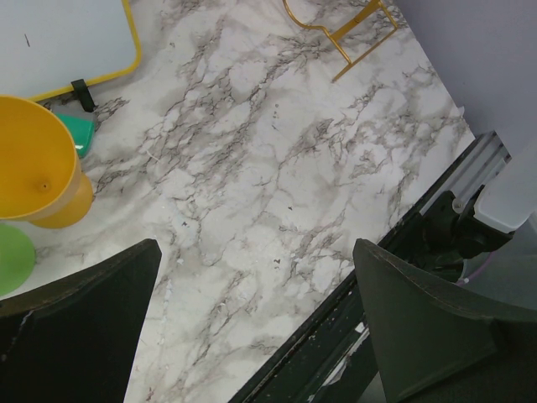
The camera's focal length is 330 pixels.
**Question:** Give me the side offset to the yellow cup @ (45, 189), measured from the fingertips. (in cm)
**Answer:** left: 21.4 cm

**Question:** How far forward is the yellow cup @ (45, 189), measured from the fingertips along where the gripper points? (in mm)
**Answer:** 135 mm

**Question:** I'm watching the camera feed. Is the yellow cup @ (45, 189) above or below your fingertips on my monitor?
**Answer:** above

